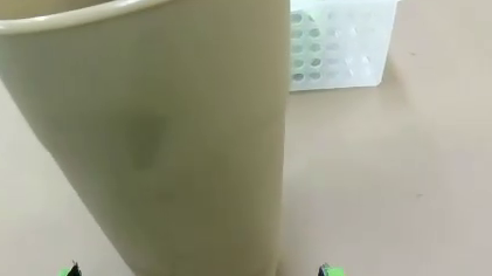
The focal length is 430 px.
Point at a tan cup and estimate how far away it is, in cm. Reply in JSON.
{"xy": [136, 39], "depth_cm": 7.5}
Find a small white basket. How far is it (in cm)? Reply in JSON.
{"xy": [340, 40], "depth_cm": 25.5}
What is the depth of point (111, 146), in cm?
9.5
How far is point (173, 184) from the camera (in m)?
0.106
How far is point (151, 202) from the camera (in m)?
0.111
